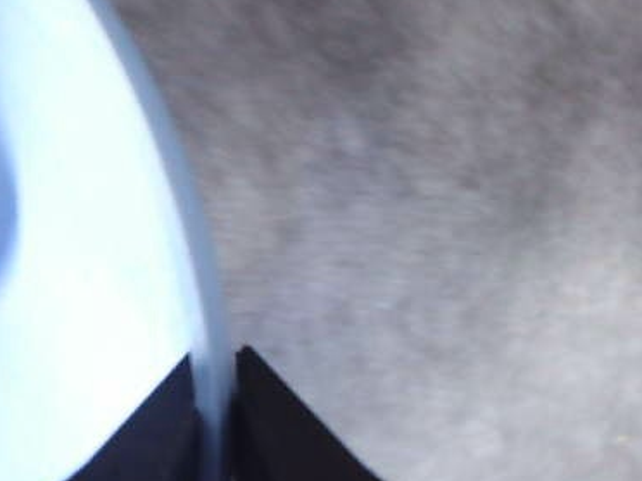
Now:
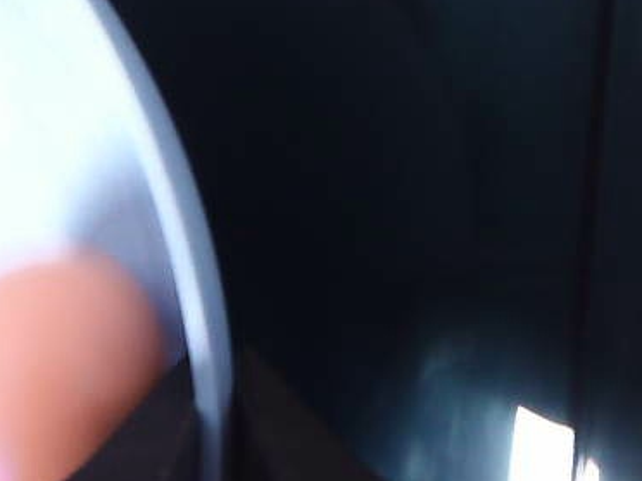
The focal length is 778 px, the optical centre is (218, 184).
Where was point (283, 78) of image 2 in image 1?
out of view
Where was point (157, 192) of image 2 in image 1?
moved
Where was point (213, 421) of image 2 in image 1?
on the gripper
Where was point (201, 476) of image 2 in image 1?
on the gripper
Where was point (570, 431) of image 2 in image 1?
out of view
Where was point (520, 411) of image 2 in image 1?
out of view
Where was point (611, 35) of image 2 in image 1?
out of view
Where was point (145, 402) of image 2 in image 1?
on the gripper
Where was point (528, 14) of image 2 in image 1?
out of view
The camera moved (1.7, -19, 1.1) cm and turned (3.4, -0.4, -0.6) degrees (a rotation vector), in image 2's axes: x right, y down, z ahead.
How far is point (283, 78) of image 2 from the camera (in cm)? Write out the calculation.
In image 1: out of view, so can't triangulate
Depth ~ 13.6 cm
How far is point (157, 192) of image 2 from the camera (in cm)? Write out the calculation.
In image 1: it moved, so can't triangulate
Depth ~ 9.1 cm
